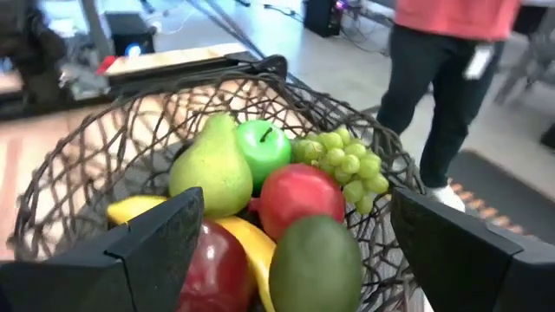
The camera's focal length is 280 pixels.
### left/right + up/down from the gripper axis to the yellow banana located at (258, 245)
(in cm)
2.6 centimetres left, 10.2 centimetres down

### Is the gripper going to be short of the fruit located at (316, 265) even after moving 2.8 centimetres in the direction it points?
Yes

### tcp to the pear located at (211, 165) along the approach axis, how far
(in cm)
Approximately 12.4 centimetres

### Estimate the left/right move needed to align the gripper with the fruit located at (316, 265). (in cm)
1.5 centimetres right

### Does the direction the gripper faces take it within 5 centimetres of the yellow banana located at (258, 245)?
No

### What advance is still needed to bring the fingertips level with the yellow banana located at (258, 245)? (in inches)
Approximately 4.0 inches

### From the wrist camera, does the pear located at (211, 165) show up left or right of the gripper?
Left

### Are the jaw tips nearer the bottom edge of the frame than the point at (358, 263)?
No

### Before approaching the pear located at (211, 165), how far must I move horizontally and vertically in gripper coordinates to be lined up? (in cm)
6.6 centimetres left, 3.7 centimetres down

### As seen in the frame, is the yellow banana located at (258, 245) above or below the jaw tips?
Below

